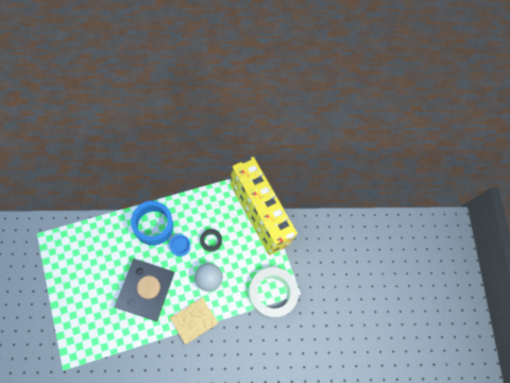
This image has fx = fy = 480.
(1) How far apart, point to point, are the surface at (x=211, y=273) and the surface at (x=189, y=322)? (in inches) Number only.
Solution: 5.0
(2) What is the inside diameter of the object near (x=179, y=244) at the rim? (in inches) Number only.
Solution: 1.7
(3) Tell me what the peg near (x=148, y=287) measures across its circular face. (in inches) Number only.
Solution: 2.0
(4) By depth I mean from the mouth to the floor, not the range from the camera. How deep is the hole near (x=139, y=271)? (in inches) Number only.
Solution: 0.6
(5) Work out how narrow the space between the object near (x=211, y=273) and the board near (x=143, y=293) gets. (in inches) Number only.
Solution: 1.9
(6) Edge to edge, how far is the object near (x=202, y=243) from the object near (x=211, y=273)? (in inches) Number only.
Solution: 1.3
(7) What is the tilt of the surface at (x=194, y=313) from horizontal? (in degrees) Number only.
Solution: 0
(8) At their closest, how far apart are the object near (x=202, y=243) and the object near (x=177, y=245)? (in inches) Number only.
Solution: 0.9
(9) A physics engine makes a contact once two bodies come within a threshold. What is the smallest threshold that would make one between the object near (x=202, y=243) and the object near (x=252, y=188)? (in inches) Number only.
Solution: 3.2
